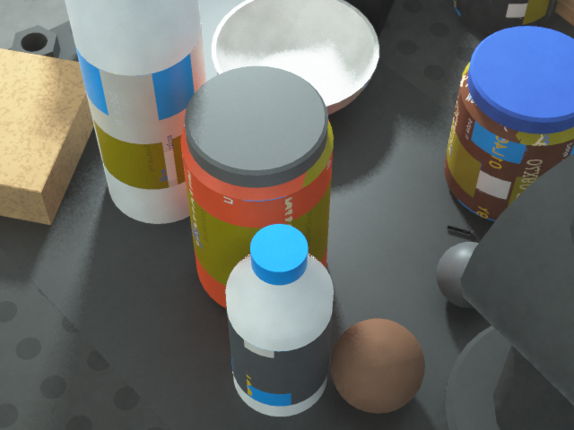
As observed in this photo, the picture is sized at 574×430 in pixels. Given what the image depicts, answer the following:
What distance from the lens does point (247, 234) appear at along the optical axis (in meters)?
0.602

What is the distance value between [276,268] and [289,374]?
0.089 metres

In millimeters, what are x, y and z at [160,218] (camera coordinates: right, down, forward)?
(-87, 2, 723)

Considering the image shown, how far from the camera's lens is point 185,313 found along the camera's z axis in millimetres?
687

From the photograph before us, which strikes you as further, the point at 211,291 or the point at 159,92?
the point at 211,291

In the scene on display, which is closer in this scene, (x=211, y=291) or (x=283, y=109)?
(x=283, y=109)

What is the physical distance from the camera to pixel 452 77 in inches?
31.81

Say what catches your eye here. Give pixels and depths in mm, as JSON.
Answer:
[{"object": "bowl", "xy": [301, 44], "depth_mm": 819}]

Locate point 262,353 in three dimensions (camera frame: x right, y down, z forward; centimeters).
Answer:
(-1.4, 7.7, 58.0)

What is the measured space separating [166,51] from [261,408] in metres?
0.222

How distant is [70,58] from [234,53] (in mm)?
131

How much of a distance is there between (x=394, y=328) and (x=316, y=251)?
6.9cm

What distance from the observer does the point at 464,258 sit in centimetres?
66.2

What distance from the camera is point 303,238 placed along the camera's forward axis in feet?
1.799

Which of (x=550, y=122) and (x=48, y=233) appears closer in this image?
(x=550, y=122)

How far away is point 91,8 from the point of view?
0.574 metres

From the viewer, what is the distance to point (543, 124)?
640mm

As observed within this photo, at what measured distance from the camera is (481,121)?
0.661 m
